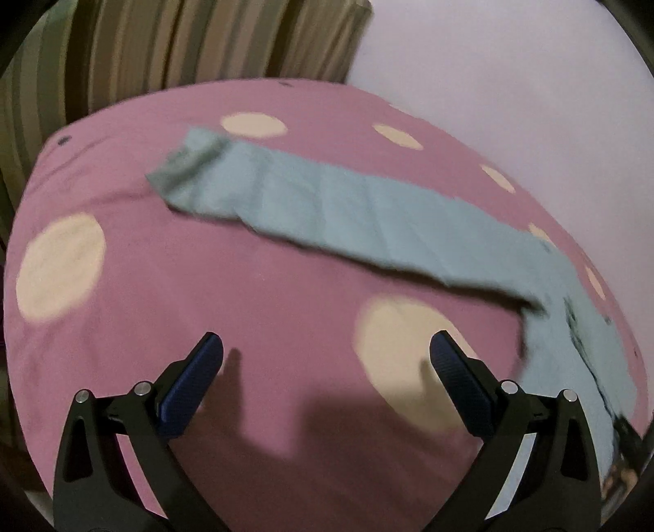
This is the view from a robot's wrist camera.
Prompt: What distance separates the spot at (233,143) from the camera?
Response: Roughly 0.232 m

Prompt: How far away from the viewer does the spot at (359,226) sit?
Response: Roughly 0.204 m

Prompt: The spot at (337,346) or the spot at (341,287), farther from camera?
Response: The spot at (341,287)

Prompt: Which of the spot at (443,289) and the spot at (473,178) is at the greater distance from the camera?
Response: The spot at (473,178)

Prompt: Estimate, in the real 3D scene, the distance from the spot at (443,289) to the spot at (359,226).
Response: Roughly 0.091 m

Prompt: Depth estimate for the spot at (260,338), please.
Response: Roughly 0.133 m

